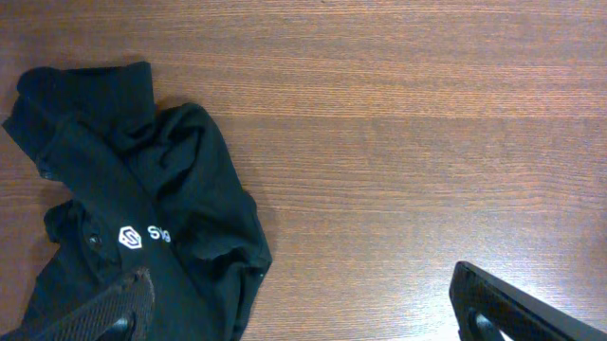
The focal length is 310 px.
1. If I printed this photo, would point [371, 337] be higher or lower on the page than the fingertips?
lower
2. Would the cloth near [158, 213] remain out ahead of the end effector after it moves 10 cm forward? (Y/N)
Y
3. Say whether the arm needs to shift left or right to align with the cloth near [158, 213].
left
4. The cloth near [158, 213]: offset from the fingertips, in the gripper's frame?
left by 13.4 cm, down by 8.7 cm, forward by 16.5 cm
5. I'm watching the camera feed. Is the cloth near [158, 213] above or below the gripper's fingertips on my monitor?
above
